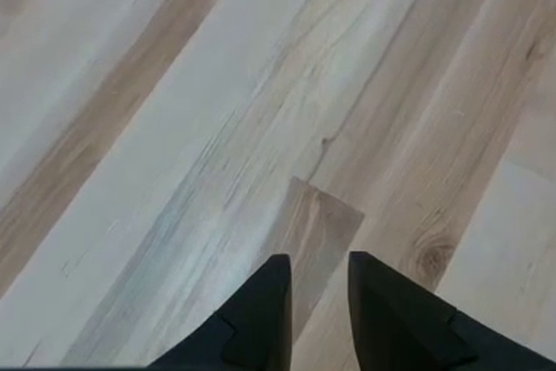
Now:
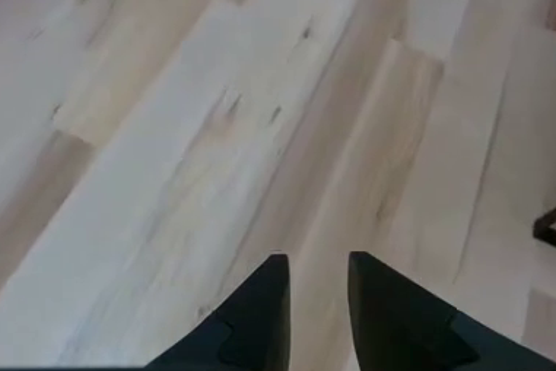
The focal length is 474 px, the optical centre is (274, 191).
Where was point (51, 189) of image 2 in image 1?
[182, 21]
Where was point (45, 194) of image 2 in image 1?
[176, 26]
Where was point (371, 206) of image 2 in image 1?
[519, 47]
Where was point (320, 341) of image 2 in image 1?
[449, 180]
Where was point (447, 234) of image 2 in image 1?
out of view
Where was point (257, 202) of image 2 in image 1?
[389, 38]
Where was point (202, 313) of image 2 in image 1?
[325, 143]
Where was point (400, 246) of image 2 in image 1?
[551, 90]
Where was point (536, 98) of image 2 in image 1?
out of view
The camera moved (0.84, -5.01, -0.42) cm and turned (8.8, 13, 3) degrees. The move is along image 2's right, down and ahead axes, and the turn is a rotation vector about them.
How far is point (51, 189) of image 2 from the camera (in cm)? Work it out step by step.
Same point in image 1: (182, 21)
Lens distortion: small
Without the rotation = (182, 21) rotated by (-8.8, -13, -3) degrees = (62, 98)
Disparity in y = 98 − 189 = -91 px
Pixels from centre = 98 − 191 = -93 px
Depth = (focal length × move down − pixels from centre × move ahead) / disparity = (474 × (-5.01) − (-93) × (-0.42)) / (-91) = (-2374.74 − 39.06) / (-91) = -2413.8 / (-91) = 26.5 cm
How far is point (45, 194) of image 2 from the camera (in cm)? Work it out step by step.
Same point in image 1: (176, 26)
Lens distortion: small
Without the rotation = (176, 26) rotated by (-8.8, -13, -3) degrees = (56, 103)
Disparity in y = 103 − 194 = -91 px
Pixels from centre = 103 − 191 = -88 px
Depth = (focal length × move down − pixels from centre × move ahead) / disparity = (474 × (-5.01) − (-88) × (-0.42)) / (-91) = (-2374.74 − 36.96) / (-91) = -2411.7 / (-91) = 26.5 cm
